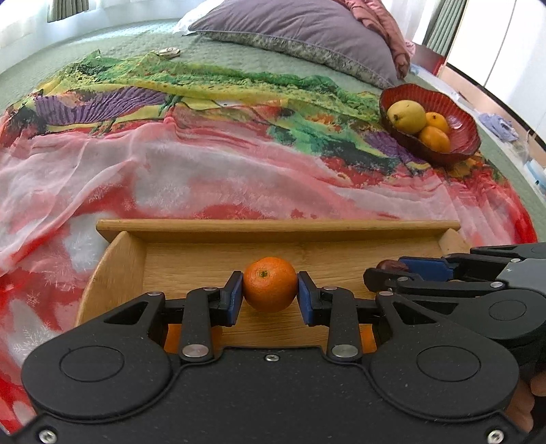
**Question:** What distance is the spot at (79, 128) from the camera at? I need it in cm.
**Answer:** 26.6 centimetres

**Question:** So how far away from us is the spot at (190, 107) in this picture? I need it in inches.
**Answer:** 12.6 inches

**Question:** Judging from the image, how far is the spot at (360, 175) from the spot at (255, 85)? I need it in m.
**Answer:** 0.257 metres

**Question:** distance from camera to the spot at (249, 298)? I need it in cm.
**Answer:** 13.9 centimetres

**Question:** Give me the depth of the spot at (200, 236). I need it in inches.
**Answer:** 7.4 inches

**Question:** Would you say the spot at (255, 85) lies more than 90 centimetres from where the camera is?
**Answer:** No

